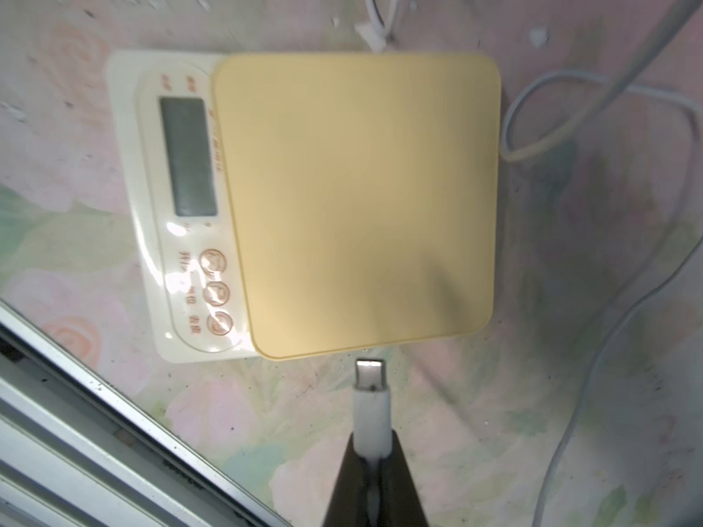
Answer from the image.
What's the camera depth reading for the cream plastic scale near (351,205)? The z-distance from the camera to the cream plastic scale near (351,205) is 5.5 inches.
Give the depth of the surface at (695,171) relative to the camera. The image puts the surface at (695,171) at a depth of 7.7 inches.
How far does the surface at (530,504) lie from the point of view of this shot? The surface at (530,504) sits 9.2 inches from the camera.
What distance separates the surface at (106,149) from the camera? The z-distance from the camera to the surface at (106,149) is 6.2 inches.
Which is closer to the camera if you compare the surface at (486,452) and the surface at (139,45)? Of the two, the surface at (486,452) and the surface at (139,45), the one nearest the camera is the surface at (139,45).
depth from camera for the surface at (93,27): From the lens, the surface at (93,27) is about 5.8 inches away.
